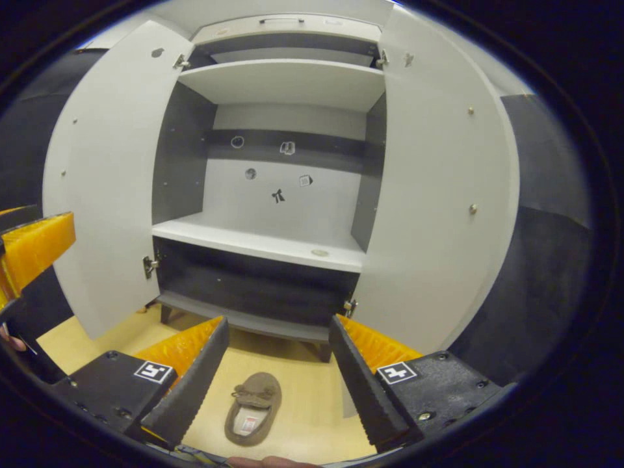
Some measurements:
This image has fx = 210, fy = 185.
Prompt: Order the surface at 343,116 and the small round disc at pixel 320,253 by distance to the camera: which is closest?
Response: The small round disc at pixel 320,253.

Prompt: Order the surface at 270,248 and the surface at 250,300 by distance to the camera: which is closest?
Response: The surface at 270,248.

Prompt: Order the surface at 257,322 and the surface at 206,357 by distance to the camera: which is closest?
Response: The surface at 206,357.

